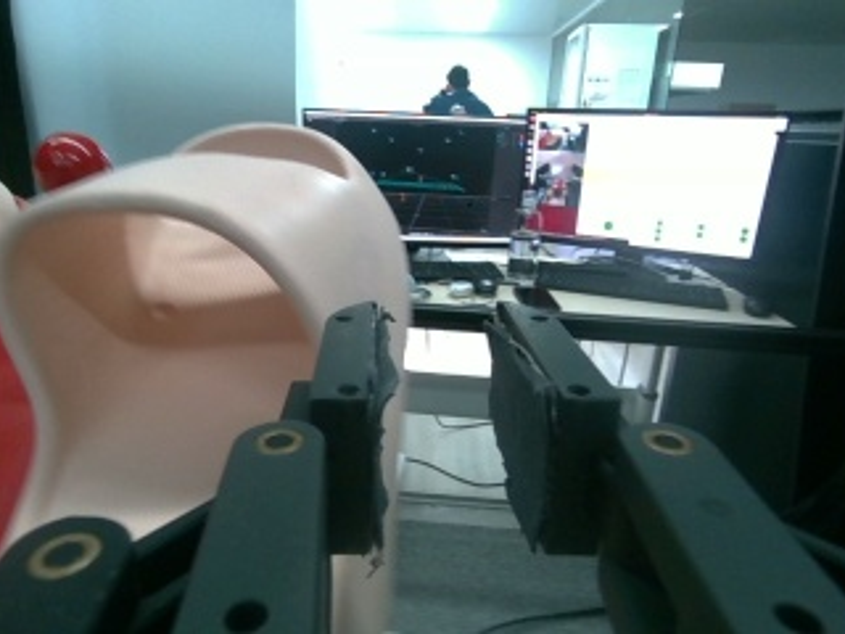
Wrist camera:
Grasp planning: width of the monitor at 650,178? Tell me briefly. It's about 0.35 meters across.
